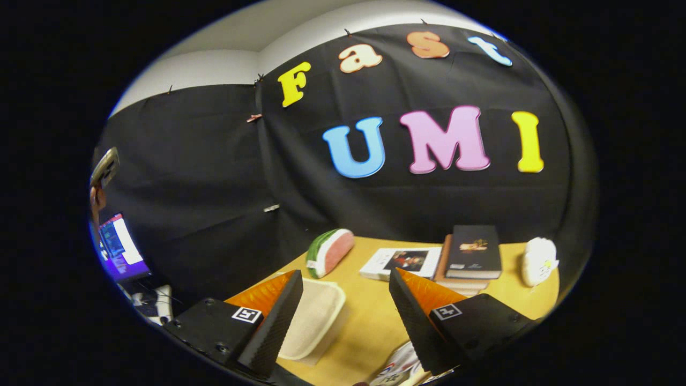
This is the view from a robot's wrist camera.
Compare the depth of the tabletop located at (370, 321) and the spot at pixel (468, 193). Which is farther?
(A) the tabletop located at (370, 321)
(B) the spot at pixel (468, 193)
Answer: (B) the spot at pixel (468, 193)
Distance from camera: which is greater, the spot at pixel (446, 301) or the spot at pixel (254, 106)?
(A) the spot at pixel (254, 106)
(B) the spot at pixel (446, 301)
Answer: (A) the spot at pixel (254, 106)
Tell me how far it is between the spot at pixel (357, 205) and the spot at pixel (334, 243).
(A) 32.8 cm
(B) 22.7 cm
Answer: (A) 32.8 cm
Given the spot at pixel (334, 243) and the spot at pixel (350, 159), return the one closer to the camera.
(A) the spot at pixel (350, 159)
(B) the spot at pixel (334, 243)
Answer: (B) the spot at pixel (334, 243)
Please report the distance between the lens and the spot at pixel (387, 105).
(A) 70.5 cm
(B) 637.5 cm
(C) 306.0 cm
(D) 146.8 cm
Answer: (A) 70.5 cm
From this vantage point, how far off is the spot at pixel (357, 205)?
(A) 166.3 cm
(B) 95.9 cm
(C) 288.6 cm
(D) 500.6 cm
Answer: (B) 95.9 cm
